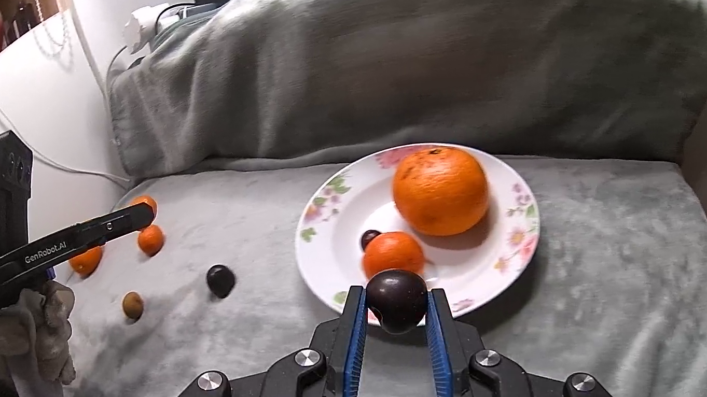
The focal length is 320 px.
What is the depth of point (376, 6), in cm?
23.4
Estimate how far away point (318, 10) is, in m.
0.239
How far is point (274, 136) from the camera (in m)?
0.360
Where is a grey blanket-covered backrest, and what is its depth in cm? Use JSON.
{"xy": [417, 60], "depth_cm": 26.3}
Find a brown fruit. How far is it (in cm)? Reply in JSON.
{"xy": [133, 304], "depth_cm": 23.4}
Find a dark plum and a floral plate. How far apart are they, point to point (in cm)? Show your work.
Dark plum: at (396, 307), depth ≈ 11.1 cm
Floral plate: at (334, 221), depth ≈ 25.7 cm
Gap in the image plane ≈ 5.6 cm
Depth gap = 25.7 − 11.1 = 14.6 cm
Total distance = √(gap in the image plane² + depth gap²) = √(5.6² + 14.6²) = 15.6 cm
